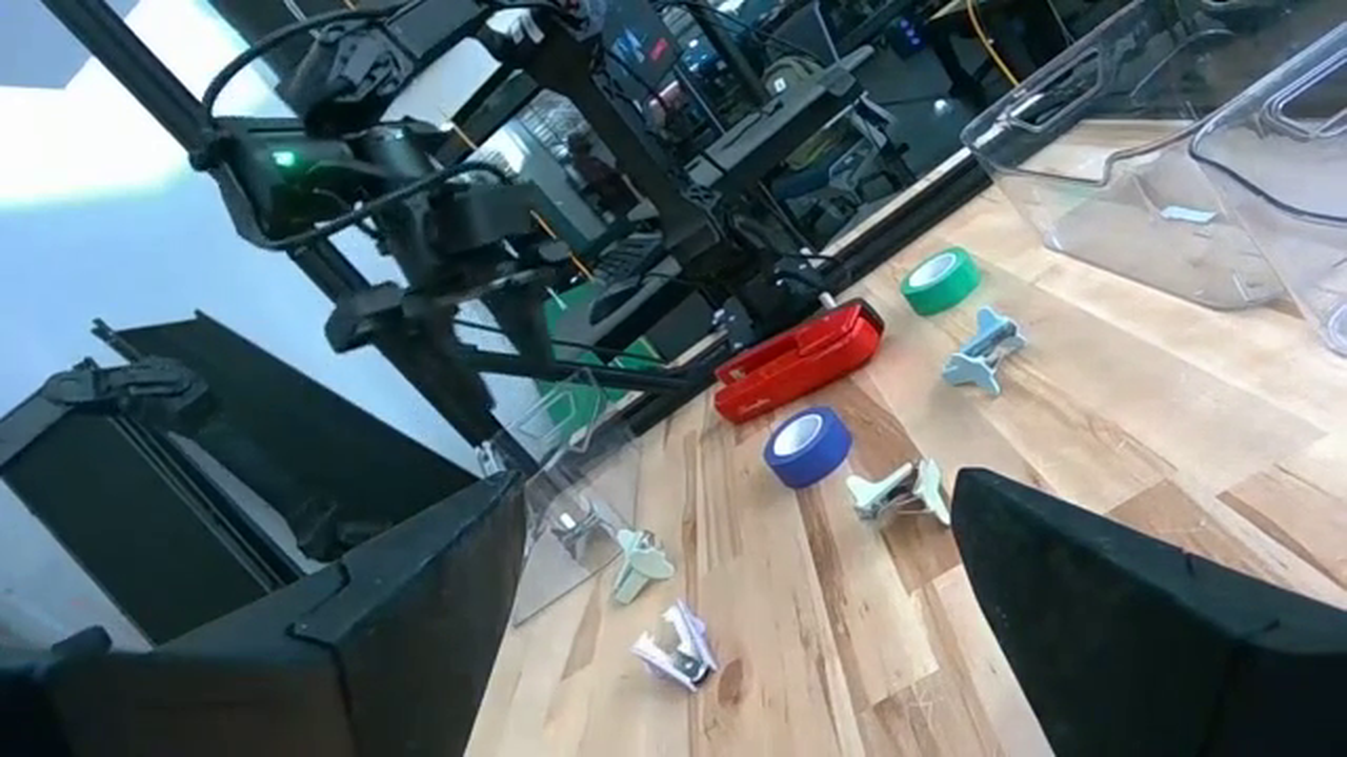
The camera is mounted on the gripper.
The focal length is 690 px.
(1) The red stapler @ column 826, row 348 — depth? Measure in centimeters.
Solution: 57.9
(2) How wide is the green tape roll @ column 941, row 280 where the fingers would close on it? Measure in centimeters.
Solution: 5.9
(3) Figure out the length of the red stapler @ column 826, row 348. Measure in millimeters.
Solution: 170
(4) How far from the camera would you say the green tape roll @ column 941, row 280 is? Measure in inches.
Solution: 21.7
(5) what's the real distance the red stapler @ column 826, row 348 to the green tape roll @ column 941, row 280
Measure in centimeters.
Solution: 10.6
